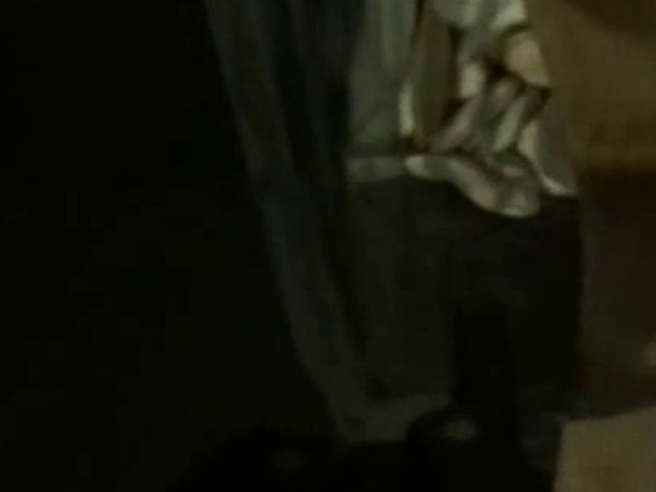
**Range to point (x=400, y=180)?**
The depth is 19.4 centimetres.

**How far away does point (x=192, y=400) sit from the point where this was shot?**
Close to 29.5 centimetres.

**Distance of point (x=256, y=266) from the lens?**
Point (x=256, y=266) sits about 25.4 centimetres away.

